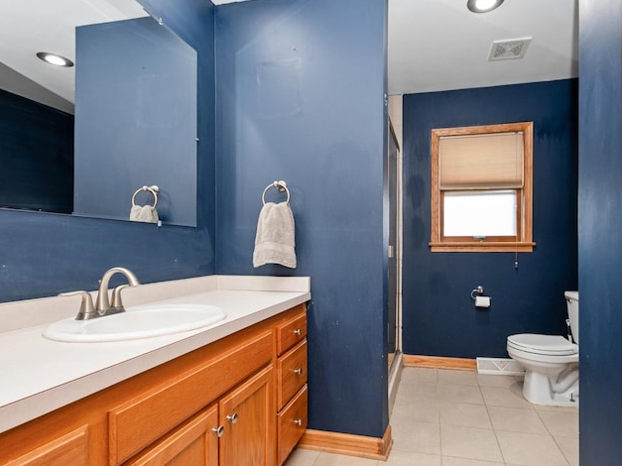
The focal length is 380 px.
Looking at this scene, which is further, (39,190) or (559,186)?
(559,186)

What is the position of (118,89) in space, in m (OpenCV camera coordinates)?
(-0.77, -0.57, 1.52)

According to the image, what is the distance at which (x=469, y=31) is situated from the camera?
2437 mm

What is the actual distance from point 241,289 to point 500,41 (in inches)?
92.1

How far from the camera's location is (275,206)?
73.1 inches

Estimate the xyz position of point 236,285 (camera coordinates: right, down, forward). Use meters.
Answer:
(-0.40, 0.28, 2.06)

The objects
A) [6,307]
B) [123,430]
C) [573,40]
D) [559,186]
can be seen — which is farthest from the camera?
[559,186]

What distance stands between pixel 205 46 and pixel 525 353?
9.08 ft

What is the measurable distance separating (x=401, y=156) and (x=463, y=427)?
7.13ft

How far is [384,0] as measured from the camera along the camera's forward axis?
1.89 metres

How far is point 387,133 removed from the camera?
6.65 ft

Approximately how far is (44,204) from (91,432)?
31.1 inches

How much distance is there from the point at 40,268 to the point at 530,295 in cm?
333

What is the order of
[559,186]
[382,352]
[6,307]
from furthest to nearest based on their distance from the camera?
1. [559,186]
2. [382,352]
3. [6,307]

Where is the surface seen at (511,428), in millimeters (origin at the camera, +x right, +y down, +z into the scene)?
(1157, 1130, 2192)

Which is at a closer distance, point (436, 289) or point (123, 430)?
point (123, 430)

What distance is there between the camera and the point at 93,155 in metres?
1.40

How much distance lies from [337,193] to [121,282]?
1.06 m

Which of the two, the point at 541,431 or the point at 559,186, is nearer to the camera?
the point at 541,431

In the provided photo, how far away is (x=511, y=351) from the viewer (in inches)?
106

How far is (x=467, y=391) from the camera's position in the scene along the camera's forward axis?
2.77 m

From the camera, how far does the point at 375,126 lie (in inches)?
74.2

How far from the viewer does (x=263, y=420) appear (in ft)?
4.70
